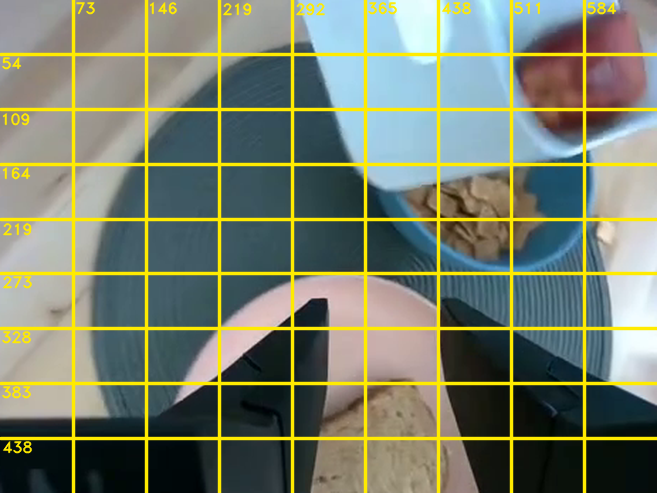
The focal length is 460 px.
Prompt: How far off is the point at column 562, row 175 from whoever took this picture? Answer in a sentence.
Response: The scene depth at the point at column 562, row 175 is 0.309 meters.

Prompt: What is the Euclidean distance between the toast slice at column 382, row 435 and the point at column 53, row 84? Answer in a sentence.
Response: The toast slice at column 382, row 435 and the point at column 53, row 84 are 0.292 meters apart.

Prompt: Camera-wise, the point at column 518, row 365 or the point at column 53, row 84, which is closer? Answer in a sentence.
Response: The nearer to the camera, of the point at column 518, row 365 and the point at column 53, row 84, is the point at column 518, row 365.

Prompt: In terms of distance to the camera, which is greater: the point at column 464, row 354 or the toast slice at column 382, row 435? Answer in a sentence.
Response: Comparing how far the point at column 464, row 354 and the toast slice at column 382, row 435 are from the camera, the farther is the toast slice at column 382, row 435.

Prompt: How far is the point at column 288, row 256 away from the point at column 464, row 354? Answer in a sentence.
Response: Measured point to point, the point at column 288, row 256 and the point at column 464, row 354 are 0.223 meters apart.

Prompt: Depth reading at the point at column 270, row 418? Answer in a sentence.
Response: In camera coordinates, the point at column 270, row 418 has a depth of 0.059 meters.

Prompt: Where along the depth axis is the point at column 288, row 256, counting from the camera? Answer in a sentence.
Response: Looking through the camera, the point at column 288, row 256 is about 0.303 meters away.

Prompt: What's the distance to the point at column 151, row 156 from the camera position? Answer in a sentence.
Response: The point at column 151, row 156 has a depth from the camera of 0.296 meters.

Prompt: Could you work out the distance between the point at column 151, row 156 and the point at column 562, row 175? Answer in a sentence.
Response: Taking depth into account, the point at column 151, row 156 and the point at column 562, row 175 are 0.273 meters apart.

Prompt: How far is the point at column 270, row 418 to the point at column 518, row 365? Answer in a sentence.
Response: The 3D distance between the point at column 270, row 418 and the point at column 518, row 365 comes to 0.039 meters.

